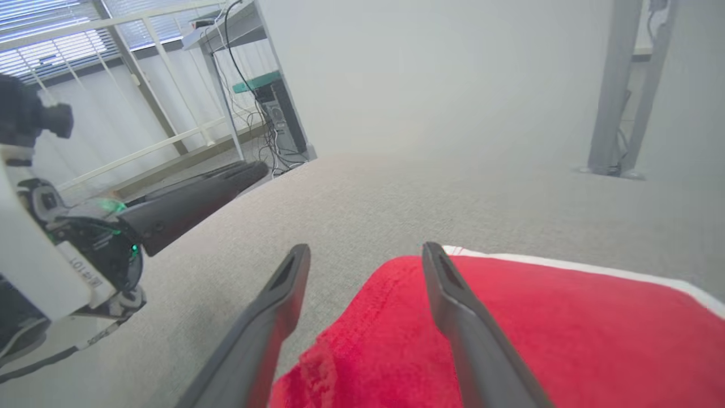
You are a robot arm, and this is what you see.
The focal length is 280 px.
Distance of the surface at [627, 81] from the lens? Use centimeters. The camera sees the surface at [627, 81] at a depth of 42.6 centimeters.
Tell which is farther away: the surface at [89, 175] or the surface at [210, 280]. As for the surface at [89, 175] and the surface at [210, 280], the farther away is the surface at [89, 175].
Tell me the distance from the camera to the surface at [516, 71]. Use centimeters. The surface at [516, 71] is at a depth of 52.2 centimeters.
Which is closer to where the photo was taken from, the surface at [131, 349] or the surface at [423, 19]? Measured from the camera, the closer of the surface at [131, 349] and the surface at [423, 19] is the surface at [131, 349].
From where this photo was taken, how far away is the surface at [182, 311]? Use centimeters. From where the picture was taken, the surface at [182, 311] is about 27.4 centimeters away.
